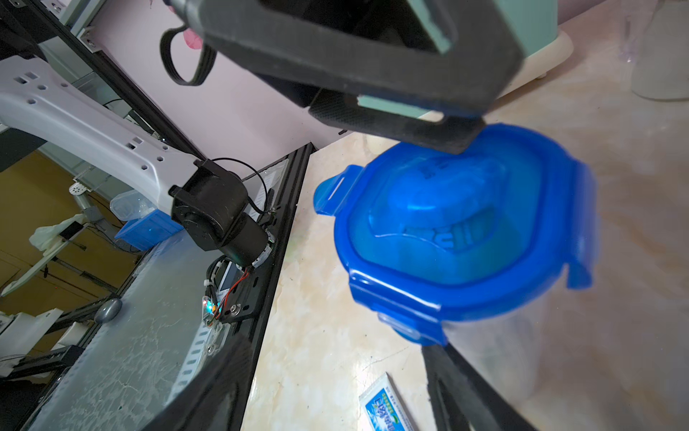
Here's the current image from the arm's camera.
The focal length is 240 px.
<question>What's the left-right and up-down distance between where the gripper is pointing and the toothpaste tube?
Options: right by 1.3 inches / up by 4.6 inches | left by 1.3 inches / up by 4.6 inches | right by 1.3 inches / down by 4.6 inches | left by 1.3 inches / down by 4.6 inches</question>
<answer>right by 1.3 inches / down by 4.6 inches</answer>
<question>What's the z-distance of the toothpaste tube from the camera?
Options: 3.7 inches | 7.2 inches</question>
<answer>7.2 inches</answer>
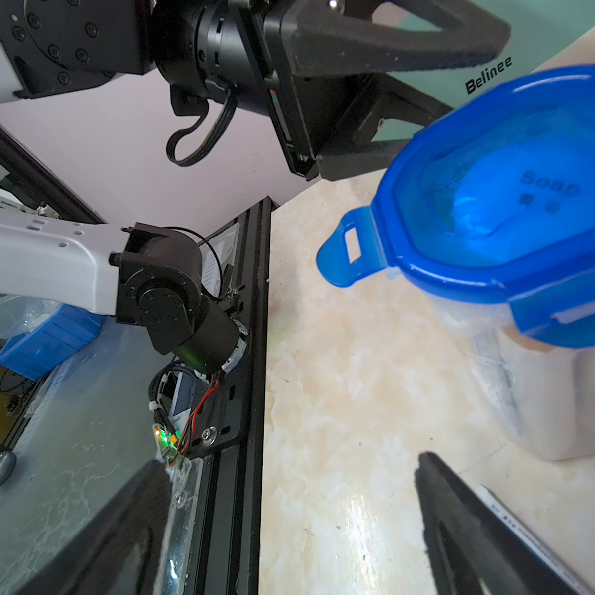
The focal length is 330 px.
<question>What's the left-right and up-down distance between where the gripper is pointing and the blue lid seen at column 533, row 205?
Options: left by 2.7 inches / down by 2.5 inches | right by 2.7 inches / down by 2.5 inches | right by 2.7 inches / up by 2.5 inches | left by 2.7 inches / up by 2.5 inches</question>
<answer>right by 2.7 inches / up by 2.5 inches</answer>
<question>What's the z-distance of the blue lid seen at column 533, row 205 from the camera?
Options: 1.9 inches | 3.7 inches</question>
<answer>3.7 inches</answer>
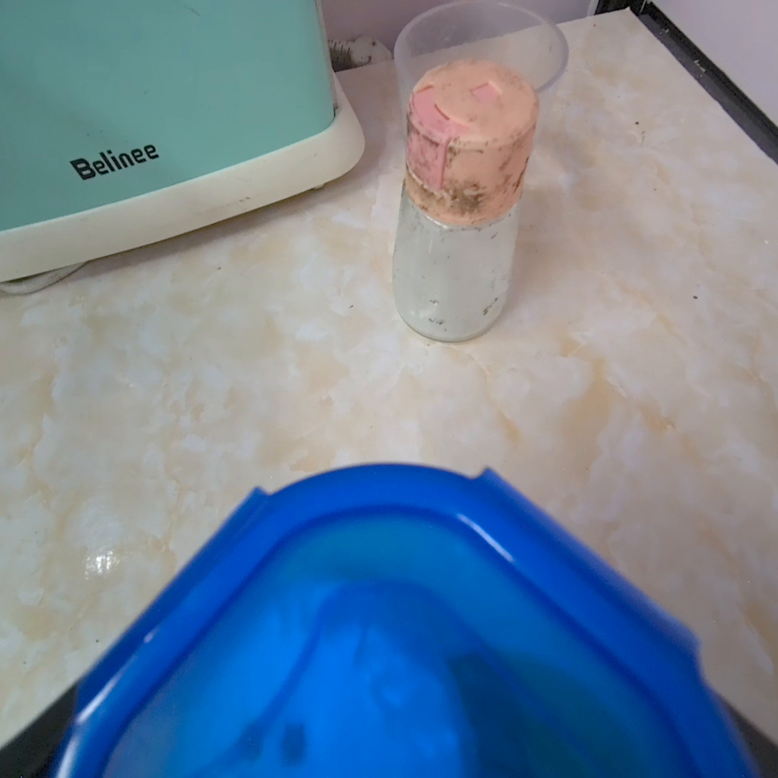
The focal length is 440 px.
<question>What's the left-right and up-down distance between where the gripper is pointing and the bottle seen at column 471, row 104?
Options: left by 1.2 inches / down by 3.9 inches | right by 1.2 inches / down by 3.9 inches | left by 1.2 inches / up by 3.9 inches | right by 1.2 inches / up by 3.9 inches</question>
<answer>right by 1.2 inches / up by 3.9 inches</answer>
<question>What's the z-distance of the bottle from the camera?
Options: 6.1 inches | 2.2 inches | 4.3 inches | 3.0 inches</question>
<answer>6.1 inches</answer>
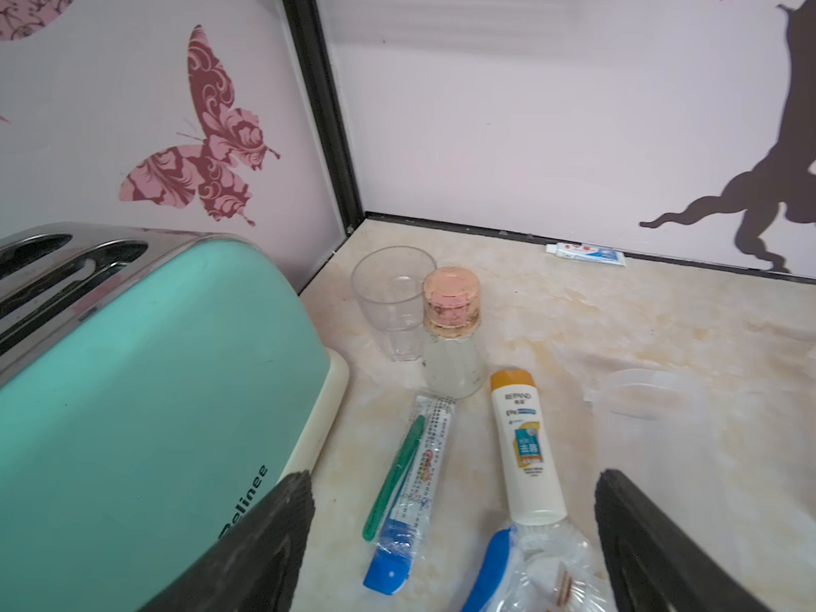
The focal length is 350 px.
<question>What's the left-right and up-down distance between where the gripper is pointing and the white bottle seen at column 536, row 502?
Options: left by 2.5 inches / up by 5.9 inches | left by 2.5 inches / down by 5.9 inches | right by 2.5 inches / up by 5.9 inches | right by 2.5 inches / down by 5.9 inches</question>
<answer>right by 2.5 inches / down by 5.9 inches</answer>
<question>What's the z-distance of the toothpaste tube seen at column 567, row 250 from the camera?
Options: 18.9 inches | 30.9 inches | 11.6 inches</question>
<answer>18.9 inches</answer>
